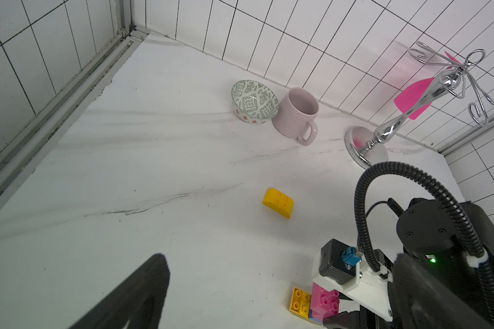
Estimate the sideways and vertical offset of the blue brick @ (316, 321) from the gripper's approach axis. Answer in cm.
Move the gripper 6 centimetres right and 28 centimetres down.
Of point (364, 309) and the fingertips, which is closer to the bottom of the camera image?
Point (364, 309) is closer to the bottom edge than the fingertips.
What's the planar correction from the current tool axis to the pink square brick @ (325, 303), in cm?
Shift 7 centimetres right and 23 centimetres down.
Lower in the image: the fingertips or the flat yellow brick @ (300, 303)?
The flat yellow brick @ (300, 303) is lower in the image.
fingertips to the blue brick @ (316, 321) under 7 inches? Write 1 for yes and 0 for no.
0
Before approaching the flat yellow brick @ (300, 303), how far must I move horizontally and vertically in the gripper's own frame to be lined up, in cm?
You'd move 4 centimetres right and 29 centimetres down.
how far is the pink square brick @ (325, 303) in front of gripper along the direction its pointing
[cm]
11 centimetres along the approach axis.
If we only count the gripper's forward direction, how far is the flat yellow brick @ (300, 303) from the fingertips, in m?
0.14 metres from the fingertips.
